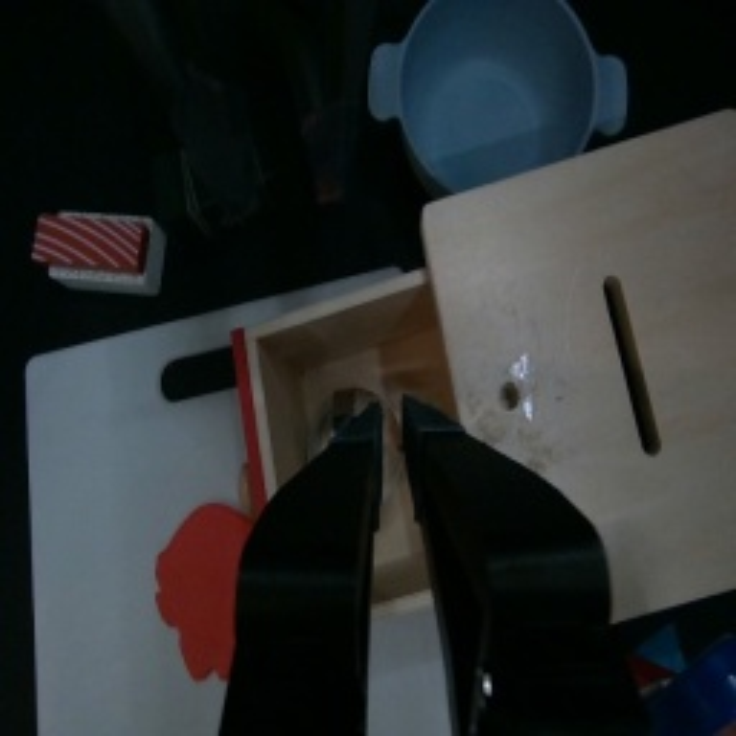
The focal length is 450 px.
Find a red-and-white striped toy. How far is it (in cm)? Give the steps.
Location: (102, 251)
Opposite edges: (32, 248), (161, 257)
Size in the image = sqrt((161 - 32)^2 + (257 - 248)^2) = 129 px
Physical size ≈ 8.3 cm
Depth = focal length * physical size / size in the image = 450 * 8.3 / 129 = 29.0 cm
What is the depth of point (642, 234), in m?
0.195
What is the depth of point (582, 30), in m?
0.274
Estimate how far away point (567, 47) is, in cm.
28.4
